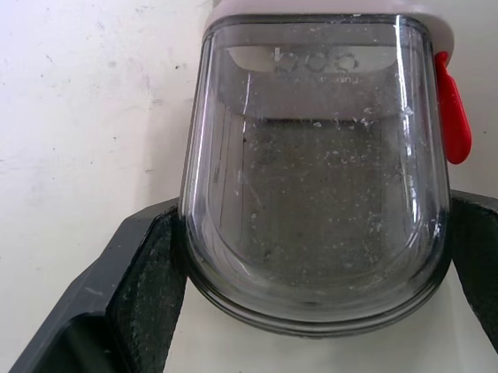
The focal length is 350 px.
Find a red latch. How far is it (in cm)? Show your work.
Location: (456, 131)
Edges: (445, 52), (461, 162)
Size in pixels = √((461 − 445)² + (162 − 52)²) = 111 px
Real size ≈ 3.3 cm
Distance from the camera = focal length × real size ÷ size in pixels = 350 × 3.3 ÷ 111 = 10.4 cm
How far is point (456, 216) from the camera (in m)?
0.088
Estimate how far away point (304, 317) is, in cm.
7.6
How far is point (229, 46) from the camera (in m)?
0.095
